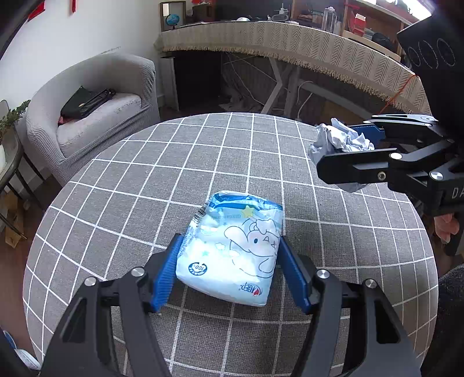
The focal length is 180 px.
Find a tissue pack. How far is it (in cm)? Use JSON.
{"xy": [232, 249], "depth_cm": 10.1}
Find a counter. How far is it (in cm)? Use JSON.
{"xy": [144, 180], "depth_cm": 15.7}
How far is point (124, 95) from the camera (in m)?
0.735
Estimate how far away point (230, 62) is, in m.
1.206
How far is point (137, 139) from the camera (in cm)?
20.0
